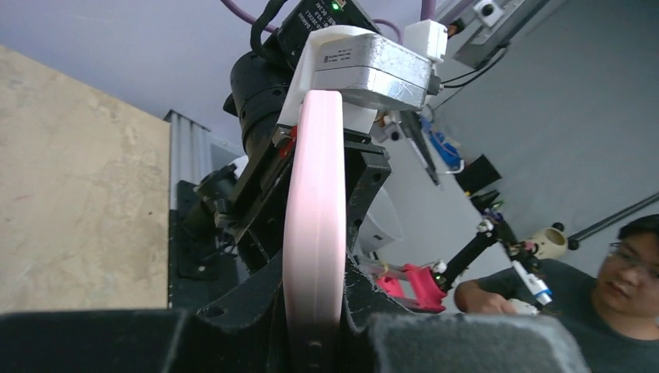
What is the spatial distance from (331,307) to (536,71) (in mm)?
3325

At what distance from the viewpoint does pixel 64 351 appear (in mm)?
32

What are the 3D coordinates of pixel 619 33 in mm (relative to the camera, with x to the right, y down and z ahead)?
(2135, -1171, 2477)

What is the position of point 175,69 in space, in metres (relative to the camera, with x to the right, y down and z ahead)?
(-0.319, -0.240, 0.663)

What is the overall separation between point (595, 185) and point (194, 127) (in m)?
2.633

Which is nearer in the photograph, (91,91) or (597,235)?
(91,91)

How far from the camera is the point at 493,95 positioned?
2914 millimetres

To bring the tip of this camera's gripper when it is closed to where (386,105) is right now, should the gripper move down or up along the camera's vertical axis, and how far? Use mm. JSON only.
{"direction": "up", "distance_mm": 63}

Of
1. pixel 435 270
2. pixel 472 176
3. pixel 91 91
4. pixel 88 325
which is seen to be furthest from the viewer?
pixel 472 176

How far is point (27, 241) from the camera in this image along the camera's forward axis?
393mm

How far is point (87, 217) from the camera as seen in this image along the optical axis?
18.21 inches

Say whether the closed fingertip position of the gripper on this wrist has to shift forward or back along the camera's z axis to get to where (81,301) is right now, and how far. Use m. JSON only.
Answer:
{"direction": "forward", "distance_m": 0.250}

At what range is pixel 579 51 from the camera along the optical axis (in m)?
2.598

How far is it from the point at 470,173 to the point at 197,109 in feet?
7.782

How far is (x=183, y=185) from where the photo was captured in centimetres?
62.6

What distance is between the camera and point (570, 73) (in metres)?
2.594

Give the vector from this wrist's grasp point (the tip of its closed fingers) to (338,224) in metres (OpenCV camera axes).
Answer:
(0.009, -0.017, -0.080)

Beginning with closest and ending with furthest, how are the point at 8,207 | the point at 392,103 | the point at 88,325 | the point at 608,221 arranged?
the point at 88,325 → the point at 392,103 → the point at 8,207 → the point at 608,221

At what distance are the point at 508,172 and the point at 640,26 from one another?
1.365 meters

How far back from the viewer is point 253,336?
1.67 inches

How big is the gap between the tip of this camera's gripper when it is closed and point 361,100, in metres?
0.068

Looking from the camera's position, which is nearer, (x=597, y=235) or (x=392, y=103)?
(x=392, y=103)

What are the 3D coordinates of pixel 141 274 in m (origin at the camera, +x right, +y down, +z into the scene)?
(-0.277, 0.122, 0.473)

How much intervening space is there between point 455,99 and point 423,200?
1099 millimetres

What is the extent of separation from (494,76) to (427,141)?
2.731 feet

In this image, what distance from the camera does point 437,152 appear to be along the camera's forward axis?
9.415ft
